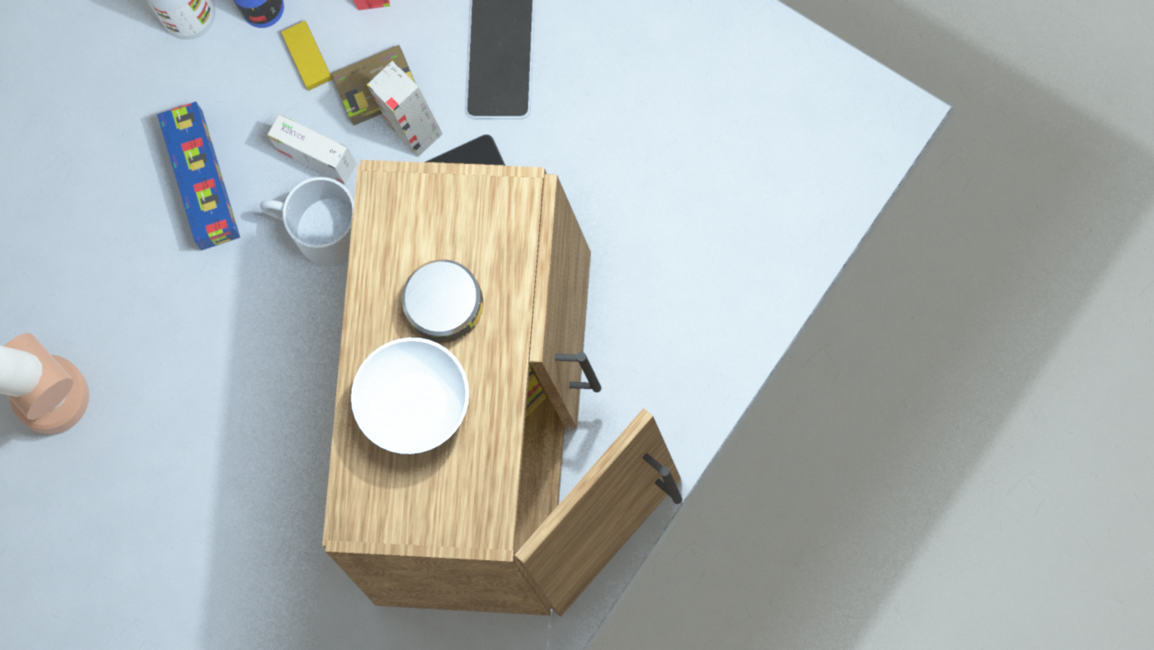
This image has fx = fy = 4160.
how far is it the box at pixel (x=311, y=148) to pixel (x=574, y=531)
Measure in feet. Round it.
2 ft

Tell me how far into the scene the mug at pixel (x=317, y=219) sits, measured from the camera. Measure in feet. Round it.
16 ft

How far away from the viewer does pixel (x=938, y=122) sit (feet)? Round it.
16 ft

Depth reading at the block at pixel (x=307, y=55) (feet)? Round it.
16 ft

